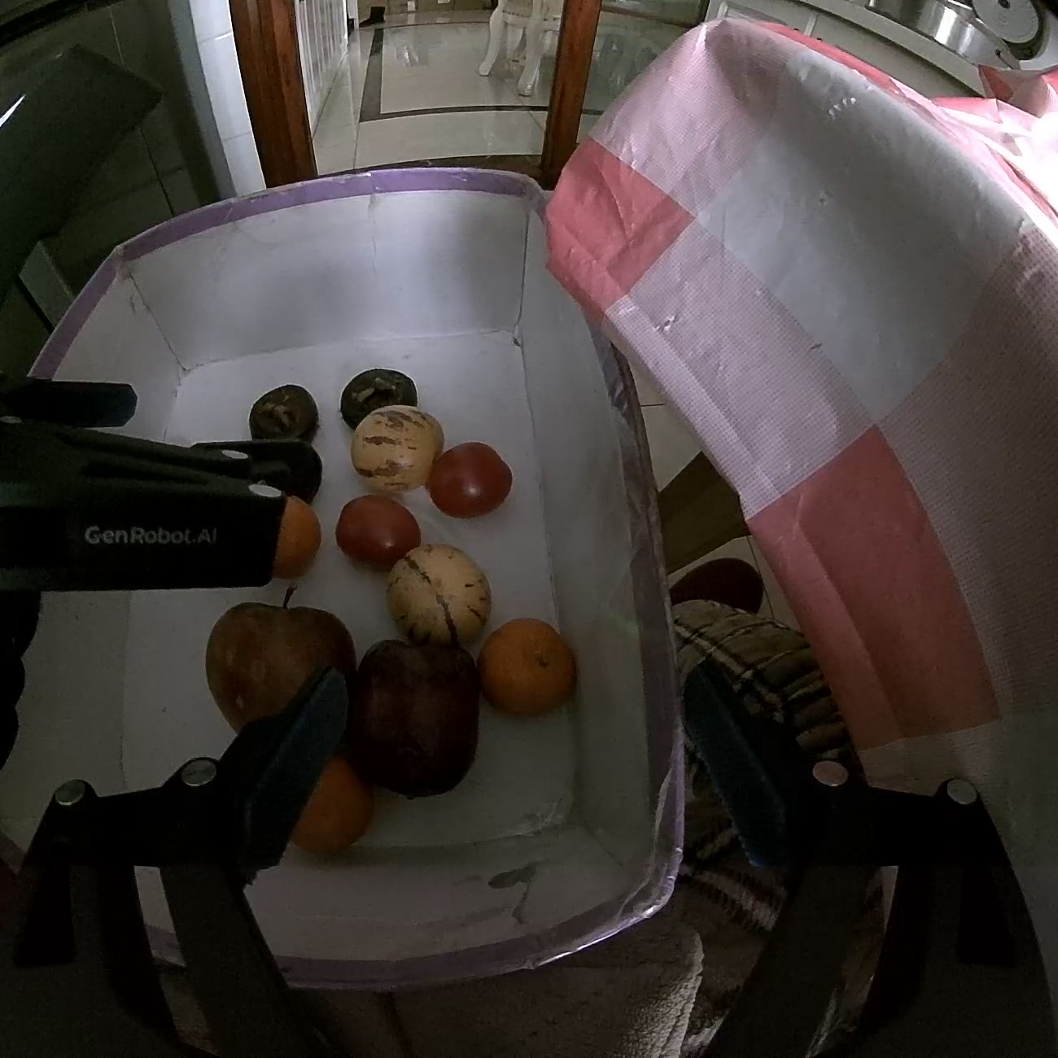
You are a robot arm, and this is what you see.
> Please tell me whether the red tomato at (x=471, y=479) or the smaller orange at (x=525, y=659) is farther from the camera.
the red tomato
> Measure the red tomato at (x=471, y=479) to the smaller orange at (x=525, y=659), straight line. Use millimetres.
85 millimetres
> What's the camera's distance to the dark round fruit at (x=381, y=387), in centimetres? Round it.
24 centimetres
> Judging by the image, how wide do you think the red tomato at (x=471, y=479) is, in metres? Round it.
0.04 metres
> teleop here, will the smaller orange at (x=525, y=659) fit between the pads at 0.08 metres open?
yep
